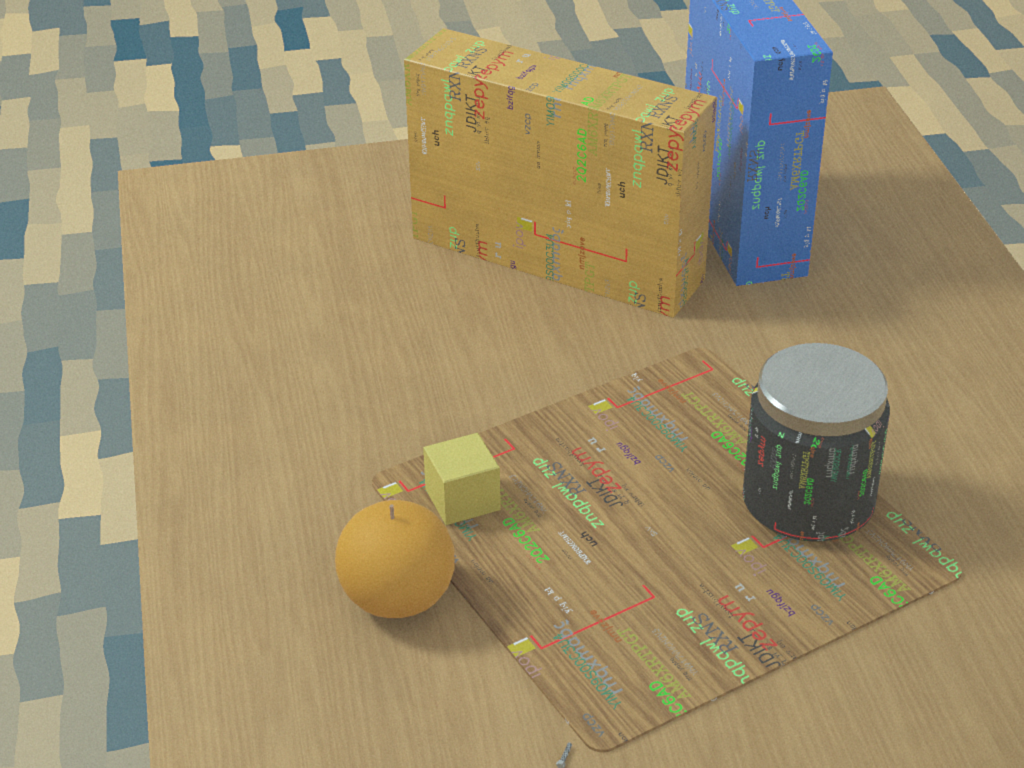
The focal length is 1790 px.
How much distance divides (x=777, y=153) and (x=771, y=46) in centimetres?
8.3

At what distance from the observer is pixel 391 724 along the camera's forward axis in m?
1.070

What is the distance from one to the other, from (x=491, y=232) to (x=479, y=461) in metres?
0.295

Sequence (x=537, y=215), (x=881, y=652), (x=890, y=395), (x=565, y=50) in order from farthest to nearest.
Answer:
(x=565, y=50) > (x=537, y=215) > (x=890, y=395) > (x=881, y=652)

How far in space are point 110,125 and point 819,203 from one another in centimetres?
194.0

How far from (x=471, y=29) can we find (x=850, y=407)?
2.434 m

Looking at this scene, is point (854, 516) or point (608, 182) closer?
point (854, 516)

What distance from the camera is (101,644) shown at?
7.161 feet

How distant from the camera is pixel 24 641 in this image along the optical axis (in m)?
2.188

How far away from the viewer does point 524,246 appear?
142.4cm

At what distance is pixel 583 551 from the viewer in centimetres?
118.2

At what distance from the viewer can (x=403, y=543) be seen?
1.099 m

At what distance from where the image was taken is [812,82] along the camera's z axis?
132.1 cm

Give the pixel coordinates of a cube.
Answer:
(462, 478)

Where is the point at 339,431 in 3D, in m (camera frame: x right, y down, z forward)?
(-0.124, 0.034, 1.286)

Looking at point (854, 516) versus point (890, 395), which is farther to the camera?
point (890, 395)

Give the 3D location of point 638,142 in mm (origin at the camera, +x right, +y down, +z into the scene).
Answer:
(93, -177, 1312)

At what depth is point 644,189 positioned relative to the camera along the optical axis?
52.50 inches
